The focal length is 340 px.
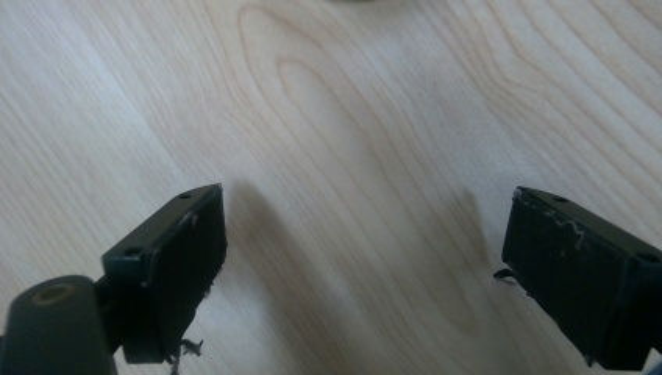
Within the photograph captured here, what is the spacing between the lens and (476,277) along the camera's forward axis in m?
0.107

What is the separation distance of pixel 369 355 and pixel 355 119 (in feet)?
0.244

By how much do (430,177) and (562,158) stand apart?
0.144 feet

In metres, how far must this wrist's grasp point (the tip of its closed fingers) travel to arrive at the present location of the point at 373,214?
0.007

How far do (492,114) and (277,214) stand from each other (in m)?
0.076

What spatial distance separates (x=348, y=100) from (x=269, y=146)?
29 mm

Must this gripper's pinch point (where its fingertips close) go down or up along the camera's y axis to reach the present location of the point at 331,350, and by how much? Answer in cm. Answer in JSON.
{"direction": "down", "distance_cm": 4.4}

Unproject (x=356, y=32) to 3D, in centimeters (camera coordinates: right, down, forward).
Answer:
(0.9, -5.0, 11.0)

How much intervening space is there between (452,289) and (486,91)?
6.5cm

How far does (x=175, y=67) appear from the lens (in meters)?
0.109

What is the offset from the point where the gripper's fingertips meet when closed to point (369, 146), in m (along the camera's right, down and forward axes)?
(0.004, -0.020, -0.004)

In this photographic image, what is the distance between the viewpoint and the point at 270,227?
107mm

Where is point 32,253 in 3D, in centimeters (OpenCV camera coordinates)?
(-9.3, 2.1, 10.5)

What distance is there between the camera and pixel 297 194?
10.7 centimetres

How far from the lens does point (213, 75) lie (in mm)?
109

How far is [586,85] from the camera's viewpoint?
0.363ft

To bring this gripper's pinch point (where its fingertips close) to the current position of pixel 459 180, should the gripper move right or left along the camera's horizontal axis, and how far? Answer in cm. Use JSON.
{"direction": "right", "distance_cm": 3.3}

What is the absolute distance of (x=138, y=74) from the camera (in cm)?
10.8

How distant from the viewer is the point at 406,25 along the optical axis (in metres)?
0.111

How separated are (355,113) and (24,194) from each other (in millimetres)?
107

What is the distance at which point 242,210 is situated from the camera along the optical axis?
107 millimetres

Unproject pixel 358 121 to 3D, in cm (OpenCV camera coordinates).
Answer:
(0.9, -2.1, 10.9)
